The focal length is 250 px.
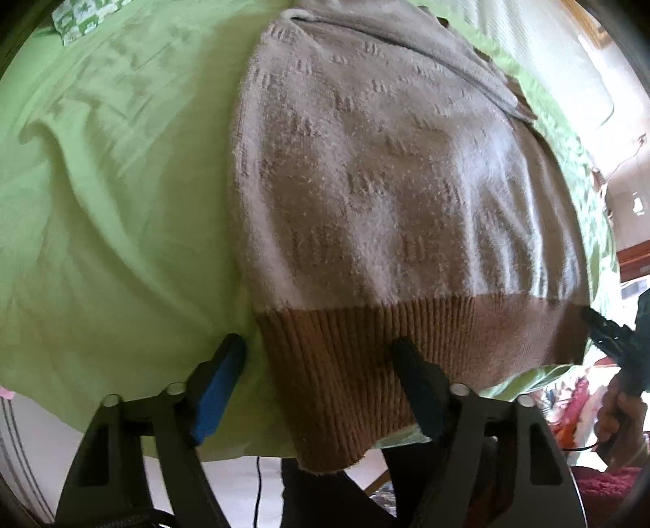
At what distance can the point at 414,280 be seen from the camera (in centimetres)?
14.0

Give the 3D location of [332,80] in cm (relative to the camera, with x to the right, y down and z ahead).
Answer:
(0.9, -15.8, 16.1)

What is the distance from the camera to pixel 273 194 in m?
0.128

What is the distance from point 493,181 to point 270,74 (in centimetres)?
22.1

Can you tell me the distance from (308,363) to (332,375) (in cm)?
1.5

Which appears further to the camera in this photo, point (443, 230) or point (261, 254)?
point (443, 230)

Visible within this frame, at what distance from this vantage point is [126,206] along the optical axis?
0.109 meters

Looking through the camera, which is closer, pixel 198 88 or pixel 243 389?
pixel 243 389

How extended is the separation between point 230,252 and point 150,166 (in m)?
0.079

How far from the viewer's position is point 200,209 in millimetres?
121

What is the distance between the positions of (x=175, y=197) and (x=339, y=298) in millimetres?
105

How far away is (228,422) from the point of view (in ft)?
0.344

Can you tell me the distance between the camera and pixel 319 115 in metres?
0.147

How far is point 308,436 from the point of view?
106mm

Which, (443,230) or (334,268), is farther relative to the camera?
(443,230)

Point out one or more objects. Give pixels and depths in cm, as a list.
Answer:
- beige knitted sweater (386, 175): 14.7 cm
- brown ribbed hem (345, 366): 12.1 cm
- green bedsheet (122, 203): 10.8 cm

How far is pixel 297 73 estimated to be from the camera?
0.154 meters

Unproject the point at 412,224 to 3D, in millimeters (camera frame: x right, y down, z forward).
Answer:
(56, -30, 146)
